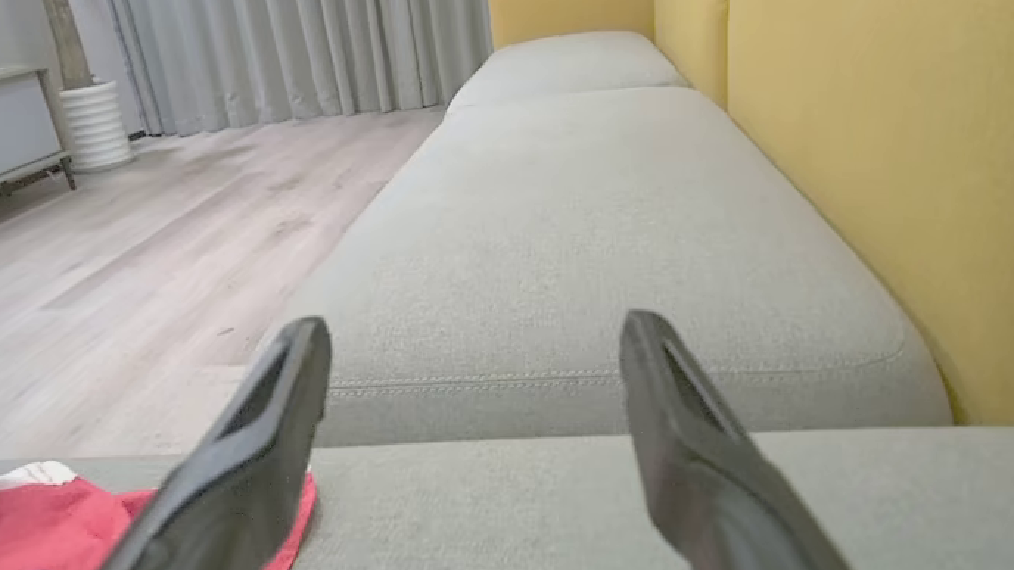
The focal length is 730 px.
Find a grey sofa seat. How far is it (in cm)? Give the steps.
Position in the image: (578, 208)
Edges: (314, 273), (853, 254)
Size in the image = √((853 − 314)² + (273 − 254)²) = 539 px
Actual size ≈ 51.1 cm
Depth = focal length × actual size / size in the image = 730 × 51.1 / 539 = 69.2 cm
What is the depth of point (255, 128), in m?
3.717
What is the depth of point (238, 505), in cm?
8.4
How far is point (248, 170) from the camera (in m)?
2.826
